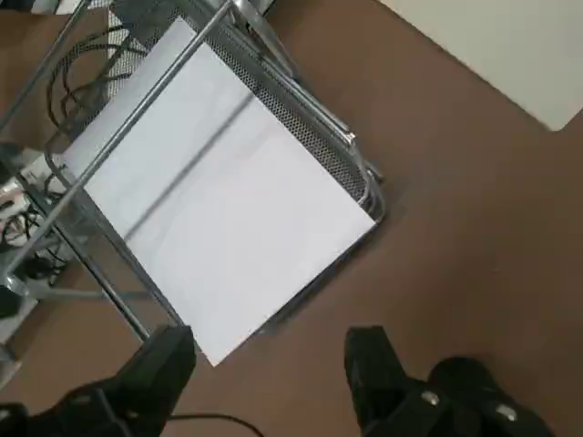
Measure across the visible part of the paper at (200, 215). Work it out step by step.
Actual size: about 20.7 cm
Edge pixels: (144, 267), (290, 134)
Size in pixels = sqrt((290 - 144)^2 + (267 - 134)^2) = 197 px
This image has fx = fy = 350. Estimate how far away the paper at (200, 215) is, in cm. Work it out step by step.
Depth = focal length * actual size / size in pixels = 350 * 20.7 / 197 = 36.8 cm
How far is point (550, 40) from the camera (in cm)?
42.4
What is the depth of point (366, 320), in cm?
47.6
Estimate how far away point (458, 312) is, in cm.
44.9
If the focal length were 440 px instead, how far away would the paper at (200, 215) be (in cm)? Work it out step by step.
Depth = focal length * actual size / size in pixels = 440 * 20.7 / 197 = 46.2 cm
